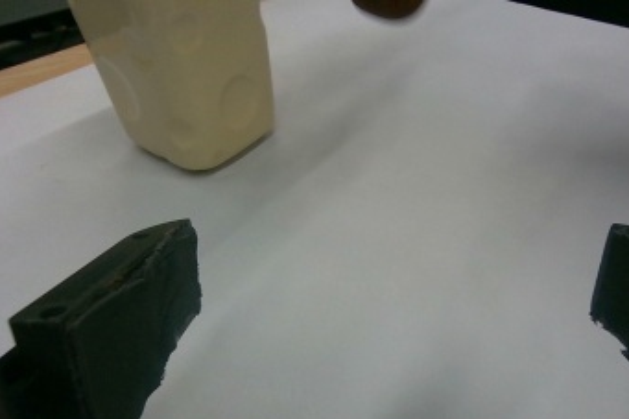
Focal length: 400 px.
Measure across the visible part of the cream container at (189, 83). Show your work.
True size ≈ 9.8 cm
Opposite edges: (106, 85), (272, 85)
Apparent size = 272 - 106 = 166 px
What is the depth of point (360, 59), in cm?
39.0
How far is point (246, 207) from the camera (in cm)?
24.4
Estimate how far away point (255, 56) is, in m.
0.242
